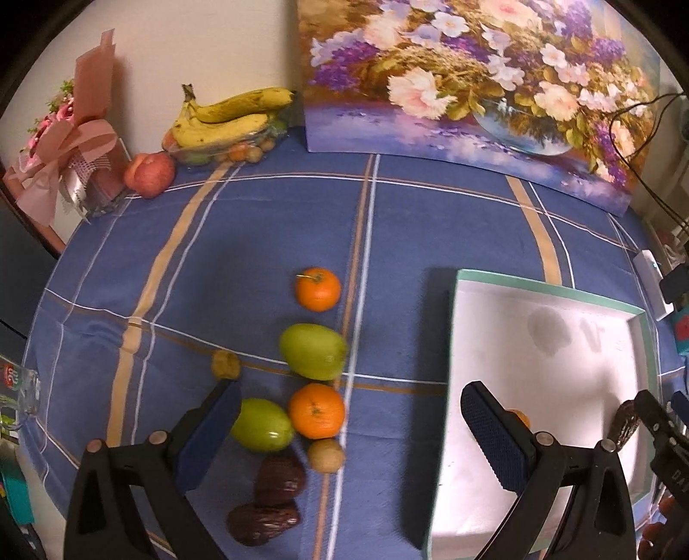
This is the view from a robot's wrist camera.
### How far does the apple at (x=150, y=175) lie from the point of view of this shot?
29.2 cm

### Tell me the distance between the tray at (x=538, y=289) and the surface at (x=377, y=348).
16.2 cm

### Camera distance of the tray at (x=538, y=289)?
20.0 cm

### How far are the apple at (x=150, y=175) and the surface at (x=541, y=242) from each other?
55.4 cm

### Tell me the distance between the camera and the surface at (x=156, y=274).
24.8 cm

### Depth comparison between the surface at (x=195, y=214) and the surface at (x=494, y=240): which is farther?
The surface at (x=195, y=214)

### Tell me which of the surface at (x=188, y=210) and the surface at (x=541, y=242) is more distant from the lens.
The surface at (x=188, y=210)

